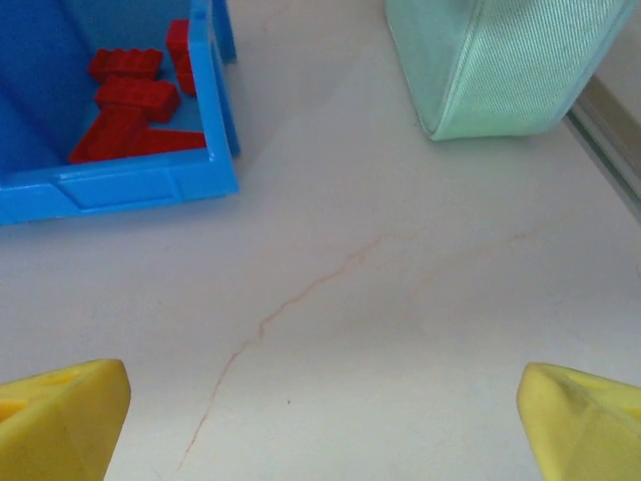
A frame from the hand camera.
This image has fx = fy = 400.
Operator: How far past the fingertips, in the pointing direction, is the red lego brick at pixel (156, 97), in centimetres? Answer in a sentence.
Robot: Depth-wise, along the approach, the red lego brick at pixel (156, 97) lies in front of the fingers by 28.2 cm.
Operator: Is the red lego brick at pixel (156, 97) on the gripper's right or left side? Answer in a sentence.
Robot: Aligning the TCP with the red lego brick at pixel (156, 97) requires a shift to the left.
